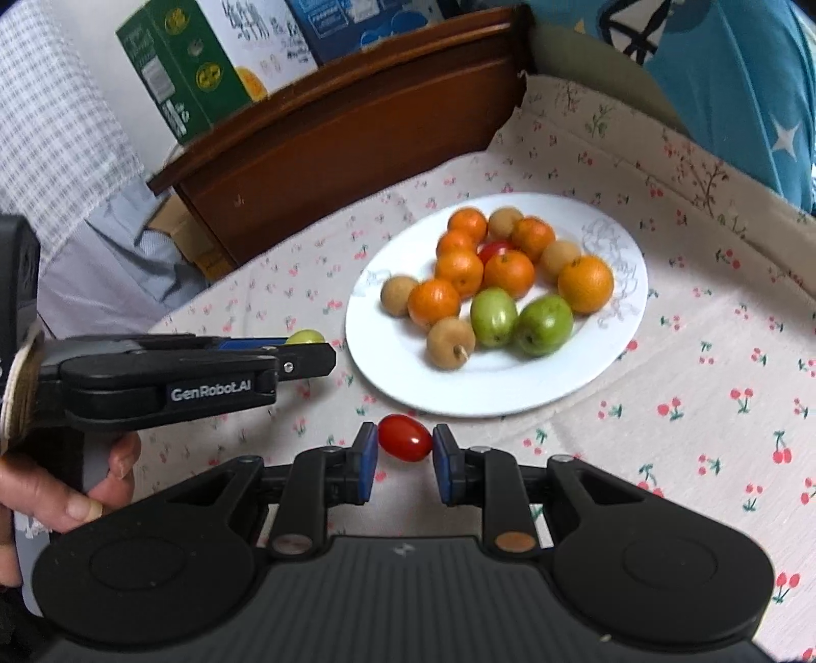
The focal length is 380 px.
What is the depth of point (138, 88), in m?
0.553
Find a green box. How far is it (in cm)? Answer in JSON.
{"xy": [177, 88], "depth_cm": 29.9}
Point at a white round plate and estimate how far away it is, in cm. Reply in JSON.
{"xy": [500, 383], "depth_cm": 19.4}
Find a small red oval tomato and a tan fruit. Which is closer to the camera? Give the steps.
Small red oval tomato: pixel (401, 433), depth ≈ 14.5 cm
Tan fruit: pixel (452, 339), depth ≈ 20.4 cm
Compare the depths: 14.5 < 20.4
Answer: small red oval tomato
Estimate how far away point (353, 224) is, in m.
0.388
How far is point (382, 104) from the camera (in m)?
0.359
